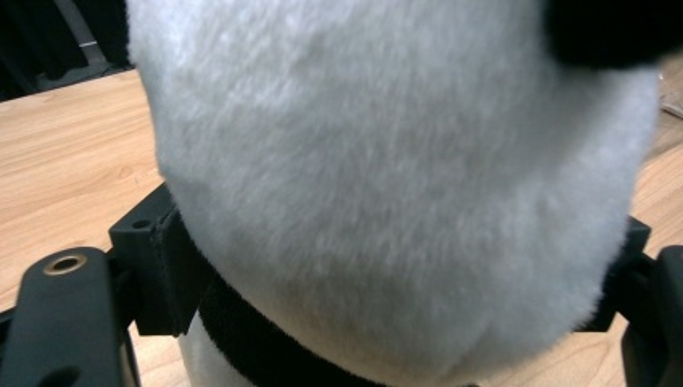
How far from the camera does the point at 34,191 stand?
26.6 centimetres

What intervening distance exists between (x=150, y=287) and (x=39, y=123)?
1.210 feet

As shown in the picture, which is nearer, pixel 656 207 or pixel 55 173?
pixel 656 207

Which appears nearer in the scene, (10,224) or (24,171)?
(10,224)

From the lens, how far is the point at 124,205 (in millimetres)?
254

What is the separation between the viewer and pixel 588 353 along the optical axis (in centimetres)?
18.0

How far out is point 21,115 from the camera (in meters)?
0.34

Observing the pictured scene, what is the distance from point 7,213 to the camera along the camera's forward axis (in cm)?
25.0

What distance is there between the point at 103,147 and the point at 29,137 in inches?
2.98

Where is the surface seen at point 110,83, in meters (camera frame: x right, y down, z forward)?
(-0.256, -0.122, 0.383)

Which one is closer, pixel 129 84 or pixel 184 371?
pixel 184 371

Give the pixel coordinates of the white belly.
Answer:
(385, 162)

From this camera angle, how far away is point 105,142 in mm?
308

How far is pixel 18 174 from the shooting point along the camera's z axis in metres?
0.28

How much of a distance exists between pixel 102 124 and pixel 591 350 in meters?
0.41

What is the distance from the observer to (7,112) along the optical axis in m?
0.34

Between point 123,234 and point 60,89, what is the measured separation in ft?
1.37

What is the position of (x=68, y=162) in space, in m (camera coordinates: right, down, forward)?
(-0.229, -0.027, 0.290)
